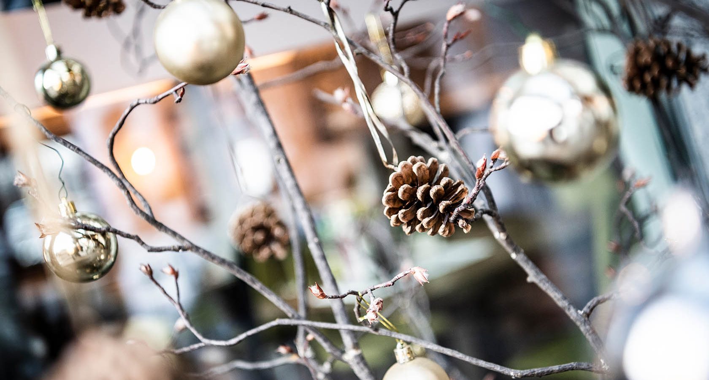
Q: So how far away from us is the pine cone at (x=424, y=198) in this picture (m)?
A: 0.387m
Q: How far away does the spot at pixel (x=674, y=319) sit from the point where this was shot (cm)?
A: 35.3cm
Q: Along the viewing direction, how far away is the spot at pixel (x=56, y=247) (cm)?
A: 45.4cm
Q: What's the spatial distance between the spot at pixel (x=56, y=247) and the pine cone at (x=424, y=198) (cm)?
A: 22.9cm
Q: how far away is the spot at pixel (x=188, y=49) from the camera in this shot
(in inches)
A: 14.7in
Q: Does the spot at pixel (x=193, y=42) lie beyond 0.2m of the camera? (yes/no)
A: yes
